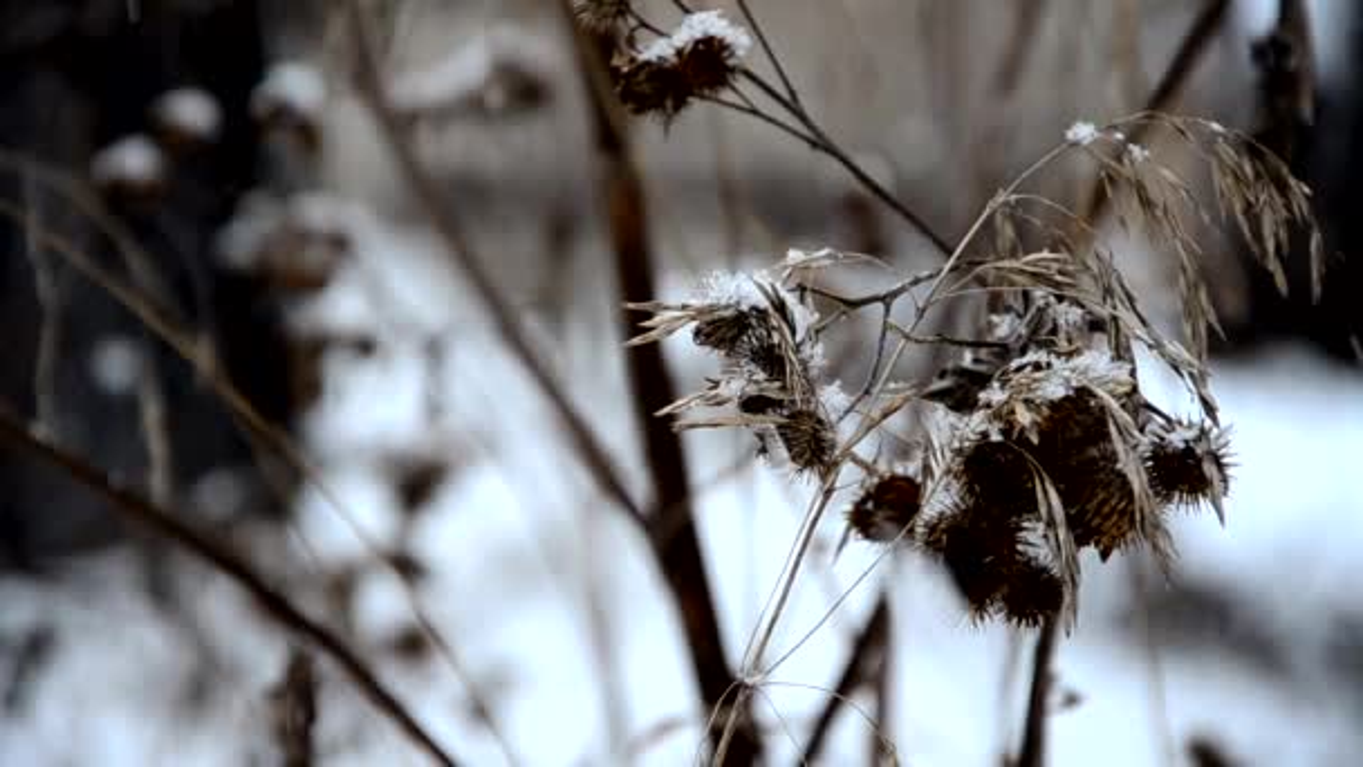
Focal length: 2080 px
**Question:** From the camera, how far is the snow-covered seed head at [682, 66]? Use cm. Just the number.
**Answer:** 48.3

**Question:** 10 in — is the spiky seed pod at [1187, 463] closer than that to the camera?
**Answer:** no

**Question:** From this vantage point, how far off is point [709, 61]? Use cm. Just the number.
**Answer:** 48.5

